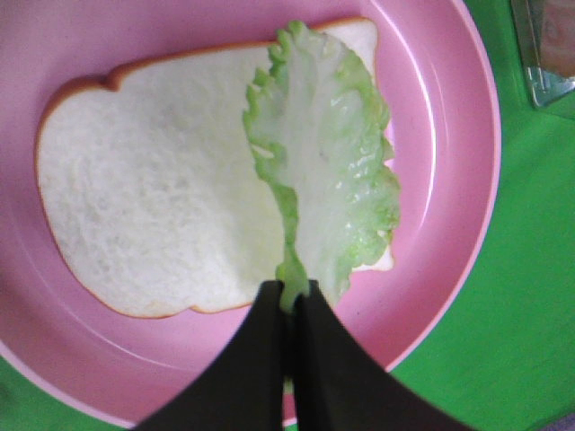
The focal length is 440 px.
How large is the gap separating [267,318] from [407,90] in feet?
0.434

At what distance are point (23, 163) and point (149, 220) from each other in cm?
4.7

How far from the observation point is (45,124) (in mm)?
145

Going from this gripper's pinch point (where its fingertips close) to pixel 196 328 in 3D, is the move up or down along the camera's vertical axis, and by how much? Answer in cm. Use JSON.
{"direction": "down", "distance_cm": 2.6}

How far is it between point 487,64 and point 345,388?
152 mm

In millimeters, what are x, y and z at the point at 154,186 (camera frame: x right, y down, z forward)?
(-46, -3, 156)

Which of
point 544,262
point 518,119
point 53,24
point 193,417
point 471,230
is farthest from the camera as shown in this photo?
point 544,262

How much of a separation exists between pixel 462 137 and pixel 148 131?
0.431 ft

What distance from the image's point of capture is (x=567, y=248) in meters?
0.262

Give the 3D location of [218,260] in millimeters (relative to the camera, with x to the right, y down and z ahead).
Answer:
(-26, 25, 170)

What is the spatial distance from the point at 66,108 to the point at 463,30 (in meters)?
0.146

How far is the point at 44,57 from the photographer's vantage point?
0.149m

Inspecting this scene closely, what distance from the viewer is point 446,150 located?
20.0 cm

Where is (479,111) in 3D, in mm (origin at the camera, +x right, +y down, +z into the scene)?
(81, -35, 186)

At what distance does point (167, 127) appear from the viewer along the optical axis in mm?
151

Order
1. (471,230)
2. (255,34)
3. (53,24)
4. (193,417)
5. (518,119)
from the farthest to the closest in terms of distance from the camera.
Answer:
1. (518,119)
2. (471,230)
3. (255,34)
4. (53,24)
5. (193,417)

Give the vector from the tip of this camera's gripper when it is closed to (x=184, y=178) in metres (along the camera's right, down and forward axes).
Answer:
(-0.036, -0.038, 0.037)

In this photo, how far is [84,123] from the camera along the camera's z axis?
14.7cm

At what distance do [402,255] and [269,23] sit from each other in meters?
0.123

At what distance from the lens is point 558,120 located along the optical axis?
0.237 meters

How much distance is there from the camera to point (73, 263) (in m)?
0.158

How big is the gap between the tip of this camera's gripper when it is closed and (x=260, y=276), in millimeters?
57

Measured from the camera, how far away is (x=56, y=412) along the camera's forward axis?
0.194 metres

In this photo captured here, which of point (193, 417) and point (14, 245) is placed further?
point (14, 245)

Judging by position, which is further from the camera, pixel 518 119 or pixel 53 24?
pixel 518 119

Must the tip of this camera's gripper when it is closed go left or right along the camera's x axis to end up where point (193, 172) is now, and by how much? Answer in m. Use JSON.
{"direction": "left", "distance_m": 0.033}

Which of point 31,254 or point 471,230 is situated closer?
point 31,254
